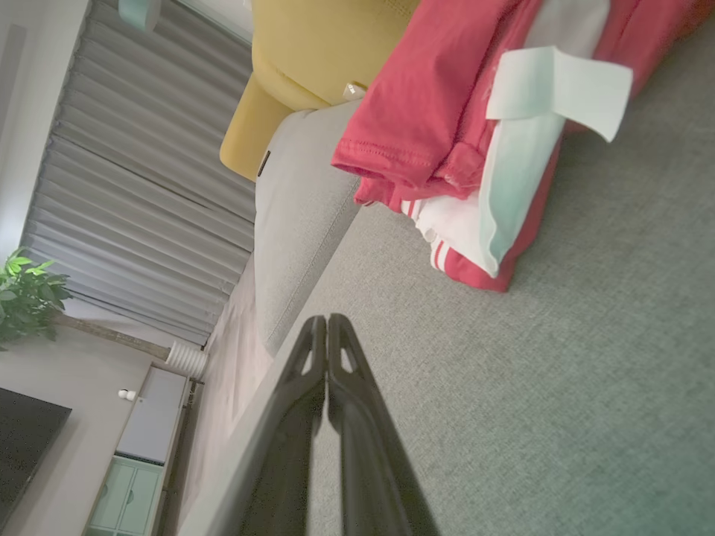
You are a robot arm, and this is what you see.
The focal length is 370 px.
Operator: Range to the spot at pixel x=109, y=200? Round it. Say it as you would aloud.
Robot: three hundred thirty-eight centimetres
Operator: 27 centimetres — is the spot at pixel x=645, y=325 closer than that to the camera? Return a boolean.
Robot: true
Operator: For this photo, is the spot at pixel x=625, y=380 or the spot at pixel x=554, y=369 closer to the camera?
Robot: the spot at pixel x=625, y=380
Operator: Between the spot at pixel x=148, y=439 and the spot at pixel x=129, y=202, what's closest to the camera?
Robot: the spot at pixel x=148, y=439
